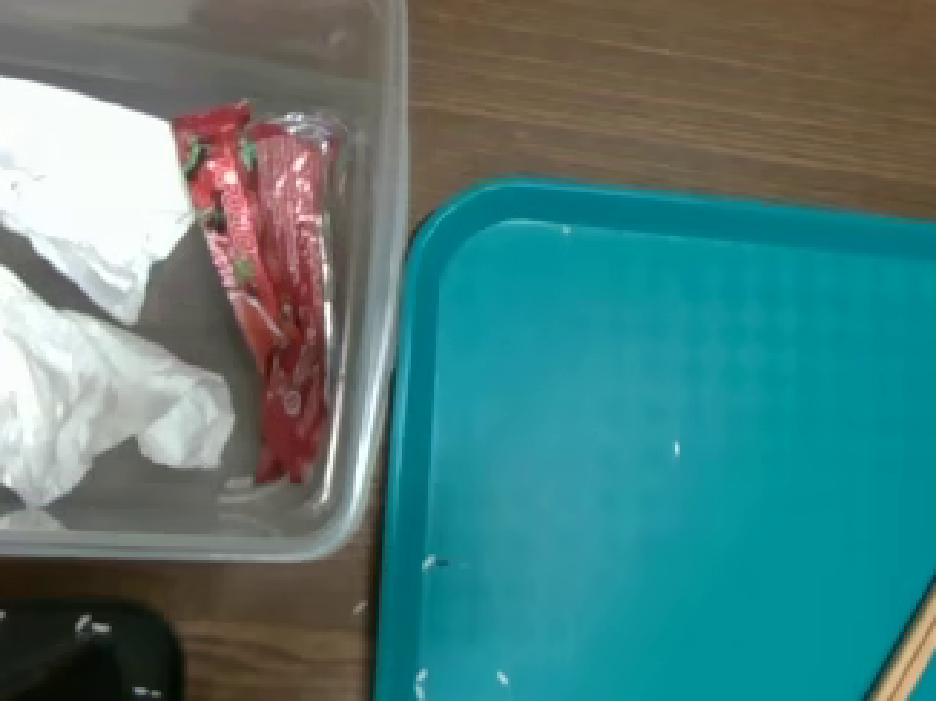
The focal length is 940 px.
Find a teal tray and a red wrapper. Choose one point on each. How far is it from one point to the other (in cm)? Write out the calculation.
Teal tray: at (727, 386), depth ~ 39.9 cm
Red wrapper: at (254, 165), depth ~ 33.5 cm
Gap across the image ~ 19.8 cm
Depth gap = 39.9 - 33.5 = 6.4 cm
Distance = sqrt(gap across the image**2 + depth gap**2) = sqrt(19.8**2 + 6.4**2) = 20.8 cm
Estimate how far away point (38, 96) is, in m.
0.330
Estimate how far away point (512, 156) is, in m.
0.395
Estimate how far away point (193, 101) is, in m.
0.356
